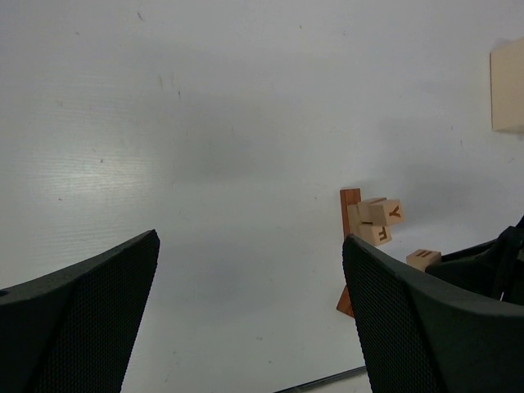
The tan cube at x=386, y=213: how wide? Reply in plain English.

The tan cube at x=386, y=213: about 4.1 centimetres.

